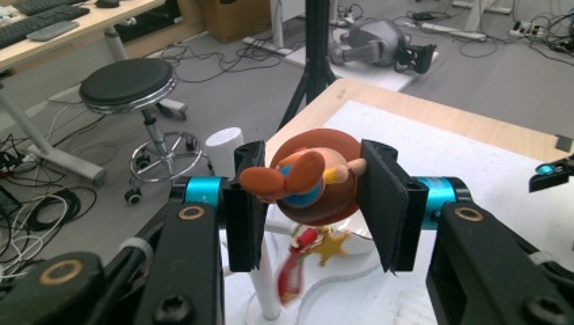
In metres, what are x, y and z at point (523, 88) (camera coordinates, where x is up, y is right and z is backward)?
(0.440, 1.404, -1.734)

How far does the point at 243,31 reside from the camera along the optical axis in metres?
2.432

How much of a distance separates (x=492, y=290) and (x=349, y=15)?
2935mm

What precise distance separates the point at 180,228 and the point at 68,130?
201.7 centimetres

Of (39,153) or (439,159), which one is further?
(39,153)

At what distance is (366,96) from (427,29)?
2.167m

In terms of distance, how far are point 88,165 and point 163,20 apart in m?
1.489

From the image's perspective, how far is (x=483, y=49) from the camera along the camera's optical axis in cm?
210.4

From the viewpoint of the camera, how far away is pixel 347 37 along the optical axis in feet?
6.886

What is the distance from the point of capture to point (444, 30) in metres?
2.309

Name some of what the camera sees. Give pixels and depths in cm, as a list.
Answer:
- black stool (127,84): 97.0 cm
- thin white post (267,285): 26.6 cm

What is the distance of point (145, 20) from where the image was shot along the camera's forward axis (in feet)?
7.305

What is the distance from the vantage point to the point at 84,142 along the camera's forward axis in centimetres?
157.5

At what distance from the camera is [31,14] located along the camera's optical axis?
3.616ft

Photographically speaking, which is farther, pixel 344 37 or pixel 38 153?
pixel 344 37

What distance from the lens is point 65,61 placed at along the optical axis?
1.481 metres

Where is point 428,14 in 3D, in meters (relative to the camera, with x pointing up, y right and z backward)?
(1.320, 1.255, -2.593)

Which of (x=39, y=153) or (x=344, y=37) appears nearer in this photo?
(x=39, y=153)
